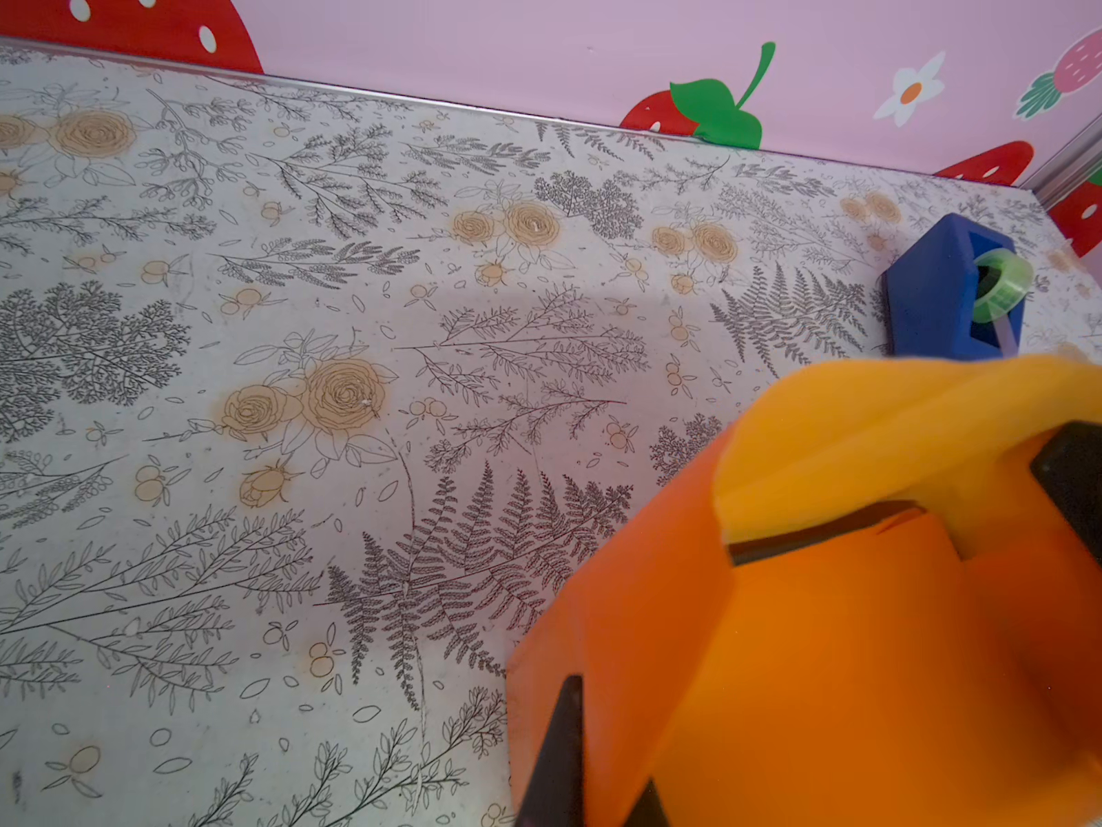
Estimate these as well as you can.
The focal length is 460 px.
Tell me the actual length of the tape roll. In centimeters, please. Digits only.
Answer: 4.4
how far away is the tape roll from the camera in this shot
In centimeters, please. Digits only.
Answer: 31.4
